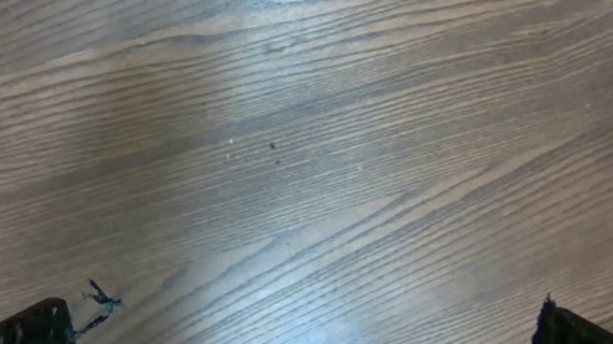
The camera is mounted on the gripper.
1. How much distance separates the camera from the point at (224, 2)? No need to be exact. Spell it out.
Thirty-two centimetres
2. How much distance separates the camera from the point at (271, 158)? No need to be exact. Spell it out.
Thirty-five centimetres
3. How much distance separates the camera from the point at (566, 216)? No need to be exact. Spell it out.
Forty-one centimetres
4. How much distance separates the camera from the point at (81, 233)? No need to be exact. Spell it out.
Thirty-four centimetres
